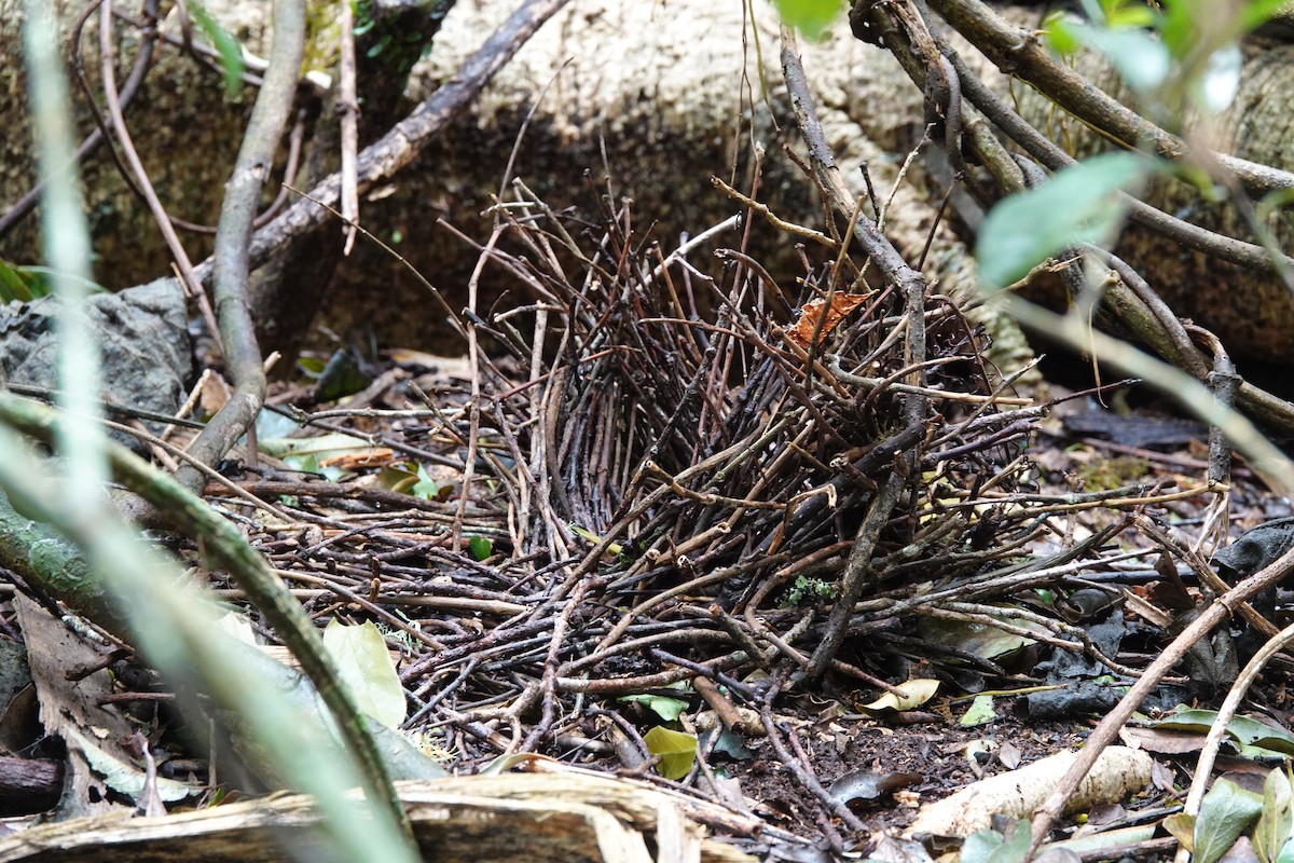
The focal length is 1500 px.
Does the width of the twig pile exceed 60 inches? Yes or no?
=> No.
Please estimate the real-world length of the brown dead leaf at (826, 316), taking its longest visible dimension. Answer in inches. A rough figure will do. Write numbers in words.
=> Three inches.
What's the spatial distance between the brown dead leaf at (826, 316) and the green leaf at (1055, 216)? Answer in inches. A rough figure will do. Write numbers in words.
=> Seventeen inches.
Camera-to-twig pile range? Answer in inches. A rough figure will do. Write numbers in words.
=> Forty-five inches.
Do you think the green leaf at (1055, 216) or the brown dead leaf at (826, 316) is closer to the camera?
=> The green leaf.
